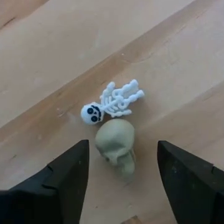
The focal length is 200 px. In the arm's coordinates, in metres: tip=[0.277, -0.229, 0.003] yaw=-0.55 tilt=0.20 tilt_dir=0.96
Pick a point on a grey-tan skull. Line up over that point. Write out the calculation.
Grey-tan skull: at (116, 144)
Where the gripper would land: (124, 149)
Error right in the image ≈ -0.005 m
Error up in the image ≈ 0.005 m
Image right, in the arm's axes = (cos(yaw), sin(yaw)) = (cos(-0.55), sin(-0.55)) = (0.853, -0.523)
Image up, in the arm's axes = (-sin(yaw), cos(yaw)) = (0.523, 0.853)
Move = error right · image right + error up · image up = -0.005 · (0.853, -0.523) + 0.005 · (0.523, 0.853) = (-0.002, 0.007) m
Goal = tip + move = (0.277, -0.229) + (-0.002, 0.007) = (0.275, -0.222) m
Length of the move = √((-0.002)² + 0.007²) = 0.007 m
Already lined up (within 0.02 m)? 0.007 < 0.02, so yes
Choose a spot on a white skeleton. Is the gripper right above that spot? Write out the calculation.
White skeleton: at (115, 101)
Where the gripper would land: (124, 149)
Error right in the image ≈ -0.005 m
Error up in the image ≈ 0.026 m
Image right, in the arm's axes = (cos(yaw), sin(yaw)) = (cos(-0.55), sin(-0.55)) = (0.853, -0.523)
Image up, in the arm's axes = (-sin(yaw), cos(yaw)) = (0.523, 0.853)
Move = error right · image right + error up · image up = -0.005 · (0.853, -0.523) + 0.026 · (0.523, 0.853) = (0.009, 0.025) m
Goal = tip + move = (0.277, -0.229) + (0.009, 0.025) = (0.286, -0.204) m
Length of the move = √(0.009² + 0.025²) = 0.027 m
Lined up (within 0.02 m)? 0.027 ≥ 0.02, so no
